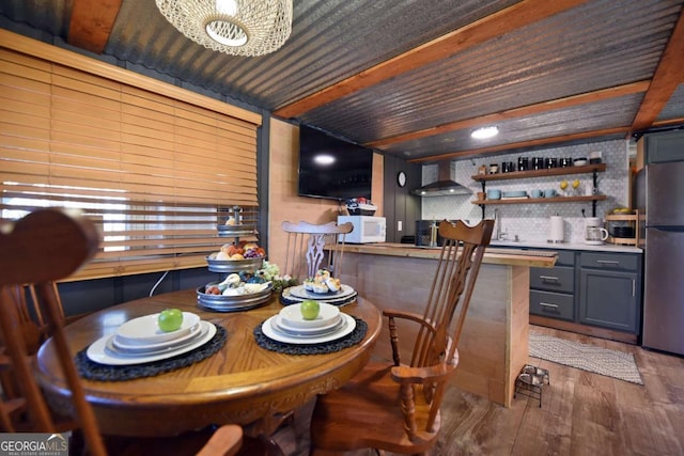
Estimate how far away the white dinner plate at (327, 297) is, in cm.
138.6
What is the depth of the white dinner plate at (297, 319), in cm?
100.7
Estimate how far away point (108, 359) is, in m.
0.765
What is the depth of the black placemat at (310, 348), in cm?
88.8
